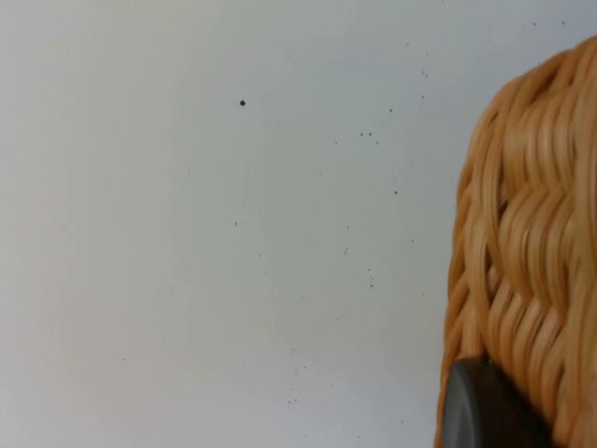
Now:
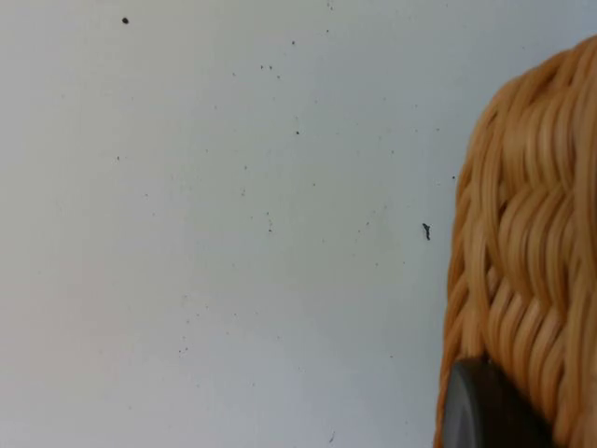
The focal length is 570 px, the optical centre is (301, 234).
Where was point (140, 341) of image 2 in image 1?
[254, 390]
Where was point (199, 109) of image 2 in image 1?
[304, 173]
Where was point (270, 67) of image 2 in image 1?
[370, 131]
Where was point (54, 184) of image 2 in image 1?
[181, 246]
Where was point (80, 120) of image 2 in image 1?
[203, 189]
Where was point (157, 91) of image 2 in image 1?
[267, 159]
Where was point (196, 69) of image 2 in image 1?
[302, 137]
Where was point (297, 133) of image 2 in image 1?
[396, 190]
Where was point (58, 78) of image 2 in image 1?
[184, 153]
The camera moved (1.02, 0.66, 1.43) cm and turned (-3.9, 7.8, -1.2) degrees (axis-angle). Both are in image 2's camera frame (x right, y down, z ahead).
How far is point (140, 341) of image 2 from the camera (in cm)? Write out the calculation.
Same point in image 1: (254, 390)
Lens distortion: small
Corrected for the turn = (254, 390) rotated by (3.9, -7.8, 1.2) degrees = (173, 350)
Disparity in x = 173 - 140 = 33 px
Pixels from centre = 173 - 301 = -128 px
Depth = (focal length * move right - pixels from centre * move ahead) / disparity = (570 * 1.02 - (-128) * 1.43) / 33 = (581.4 - (-183.04)) / 33 = 764.44 / 33 = 23.2 cm
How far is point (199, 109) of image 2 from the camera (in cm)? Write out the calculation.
Same point in image 1: (304, 173)
Lens distortion: small
Corrected for the turn = (304, 173) rotated by (3.9, -7.8, 1.2) degrees = (227, 132)
Disparity in x = 227 - 199 = 28 px
Pixels from centre = 227 - 301 = -74 px
Depth = (focal length * move right - pixels from centre * move ahead) / disparity = (570 * 1.02 - (-74) * 1.43) / 28 = (581.4 - (-105.82)) / 28 = 687.22 / 28 = 24.5 cm
